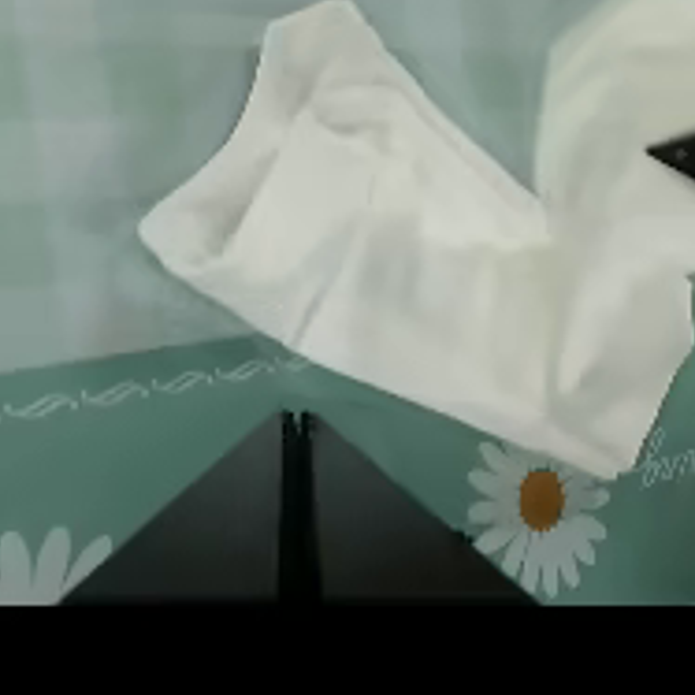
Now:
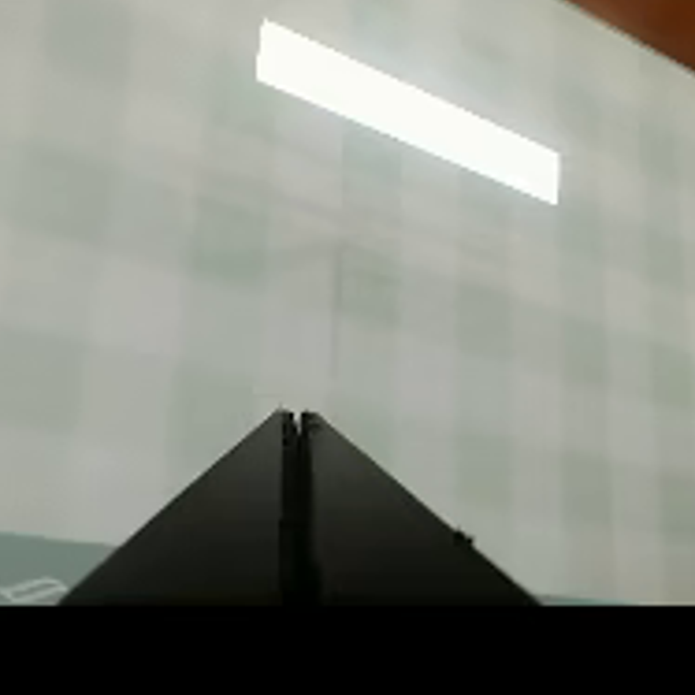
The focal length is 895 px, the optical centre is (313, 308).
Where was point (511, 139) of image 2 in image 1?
out of view
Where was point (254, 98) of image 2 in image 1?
out of view
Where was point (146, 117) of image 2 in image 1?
out of view
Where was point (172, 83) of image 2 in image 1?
out of view
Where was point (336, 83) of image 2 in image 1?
out of view
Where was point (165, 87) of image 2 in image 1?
out of view
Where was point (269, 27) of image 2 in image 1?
out of view
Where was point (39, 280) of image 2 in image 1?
out of view
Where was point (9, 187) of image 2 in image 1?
out of view
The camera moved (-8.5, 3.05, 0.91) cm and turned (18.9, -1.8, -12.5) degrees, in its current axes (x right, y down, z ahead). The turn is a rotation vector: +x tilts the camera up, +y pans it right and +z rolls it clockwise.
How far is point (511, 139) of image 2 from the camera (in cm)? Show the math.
Same point in image 1: out of view, so can't triangulate
Estimated depth ≈ 53.5 cm
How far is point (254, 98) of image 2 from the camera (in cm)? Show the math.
Same point in image 1: out of view, so can't triangulate
Estimated depth ≈ 44.0 cm
